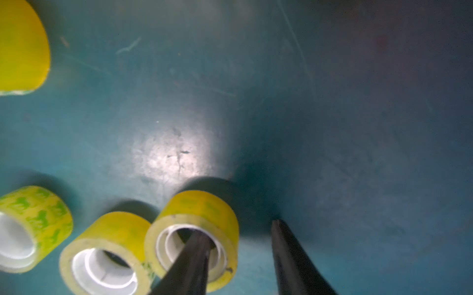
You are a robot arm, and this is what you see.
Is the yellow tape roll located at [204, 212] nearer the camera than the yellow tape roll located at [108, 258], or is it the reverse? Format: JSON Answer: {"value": "yellow tape roll located at [204, 212]"}
